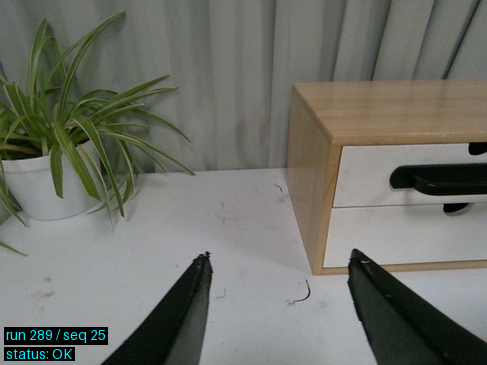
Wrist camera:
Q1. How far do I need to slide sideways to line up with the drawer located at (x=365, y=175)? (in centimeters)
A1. right by 12.6 centimeters

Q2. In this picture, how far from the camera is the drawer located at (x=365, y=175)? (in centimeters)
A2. 33.3 centimeters

